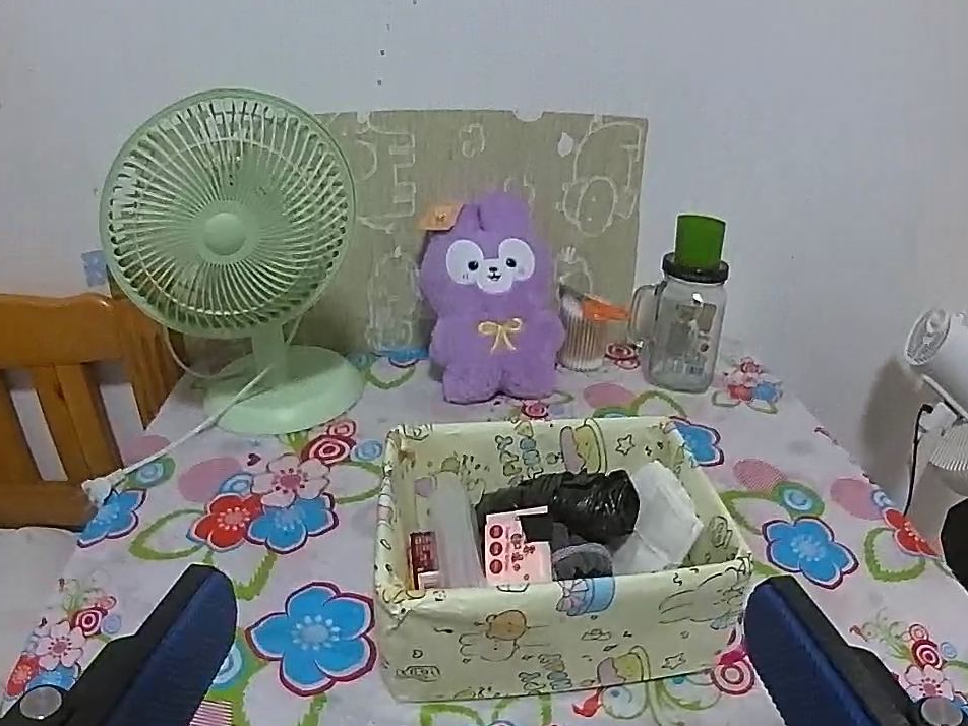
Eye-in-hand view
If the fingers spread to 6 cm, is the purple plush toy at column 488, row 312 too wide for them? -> Yes
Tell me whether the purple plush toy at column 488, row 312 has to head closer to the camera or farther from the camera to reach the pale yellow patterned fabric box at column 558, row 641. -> closer
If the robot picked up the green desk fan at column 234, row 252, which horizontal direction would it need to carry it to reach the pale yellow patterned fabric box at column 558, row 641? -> right
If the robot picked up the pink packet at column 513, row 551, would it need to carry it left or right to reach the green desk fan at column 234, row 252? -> left
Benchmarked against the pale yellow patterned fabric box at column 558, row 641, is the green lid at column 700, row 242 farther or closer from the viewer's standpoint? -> farther
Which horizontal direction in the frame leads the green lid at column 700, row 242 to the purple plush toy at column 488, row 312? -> left
